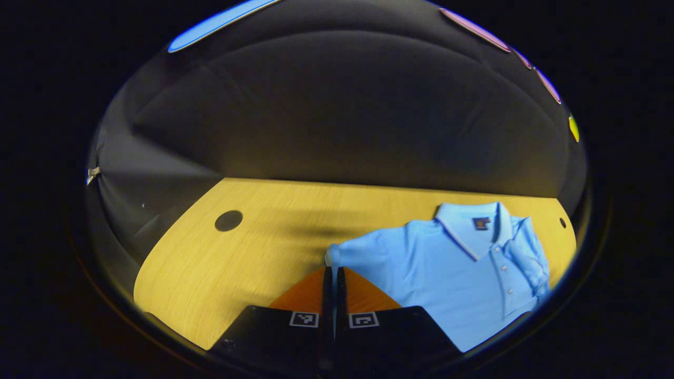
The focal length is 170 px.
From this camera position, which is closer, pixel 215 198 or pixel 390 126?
pixel 390 126

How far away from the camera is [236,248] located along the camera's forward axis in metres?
0.176

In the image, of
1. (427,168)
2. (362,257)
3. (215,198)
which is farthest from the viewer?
(215,198)

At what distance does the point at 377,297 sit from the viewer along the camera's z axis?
8.8cm

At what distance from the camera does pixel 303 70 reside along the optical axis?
13.0 centimetres

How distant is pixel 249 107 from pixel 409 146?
22.0 centimetres

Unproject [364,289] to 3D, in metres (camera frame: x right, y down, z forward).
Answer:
(0.016, 0.075, 0.099)

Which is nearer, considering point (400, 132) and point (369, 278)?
point (369, 278)

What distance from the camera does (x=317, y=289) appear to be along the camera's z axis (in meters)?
0.099

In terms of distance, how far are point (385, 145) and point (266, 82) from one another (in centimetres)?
17.6

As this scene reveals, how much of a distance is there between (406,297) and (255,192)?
0.967 ft

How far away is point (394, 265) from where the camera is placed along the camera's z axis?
0.172 metres

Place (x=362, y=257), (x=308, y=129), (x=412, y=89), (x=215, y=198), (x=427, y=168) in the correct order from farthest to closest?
(x=215, y=198) → (x=427, y=168) → (x=308, y=129) → (x=362, y=257) → (x=412, y=89)

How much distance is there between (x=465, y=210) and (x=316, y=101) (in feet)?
0.910

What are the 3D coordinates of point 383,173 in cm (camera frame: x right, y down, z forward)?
(6.6, -3.5, 26.0)

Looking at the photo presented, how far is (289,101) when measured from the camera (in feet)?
0.551

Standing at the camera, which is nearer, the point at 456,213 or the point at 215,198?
the point at 456,213

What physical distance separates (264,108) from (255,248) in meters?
0.198

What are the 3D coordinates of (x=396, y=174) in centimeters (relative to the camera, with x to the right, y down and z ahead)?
(8.7, -3.3, 25.7)

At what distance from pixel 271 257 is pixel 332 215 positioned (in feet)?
0.339

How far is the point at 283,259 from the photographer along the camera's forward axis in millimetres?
169

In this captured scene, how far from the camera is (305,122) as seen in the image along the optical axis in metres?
0.195

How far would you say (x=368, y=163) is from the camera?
0.246 m
